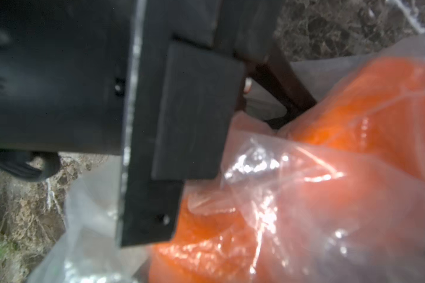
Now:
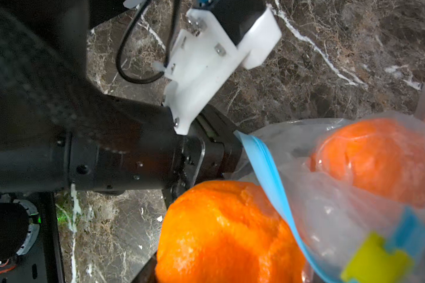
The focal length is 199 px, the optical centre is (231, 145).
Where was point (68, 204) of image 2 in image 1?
out of view
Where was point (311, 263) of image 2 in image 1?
moved
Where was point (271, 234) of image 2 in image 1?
moved
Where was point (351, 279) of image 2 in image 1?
moved
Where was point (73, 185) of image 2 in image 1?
moved
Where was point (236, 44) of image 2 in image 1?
out of view
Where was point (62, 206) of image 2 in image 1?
out of view
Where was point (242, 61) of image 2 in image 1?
moved
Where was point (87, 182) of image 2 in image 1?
moved
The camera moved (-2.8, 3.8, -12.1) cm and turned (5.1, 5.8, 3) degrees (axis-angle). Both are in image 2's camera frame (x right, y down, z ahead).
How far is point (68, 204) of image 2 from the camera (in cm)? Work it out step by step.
Match in image 1: out of view, so can't triangulate
Estimated depth ≈ 26.3 cm
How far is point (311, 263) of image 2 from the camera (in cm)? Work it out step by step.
Match in image 1: it moved, so can't triangulate
Estimated depth ≈ 7.8 cm
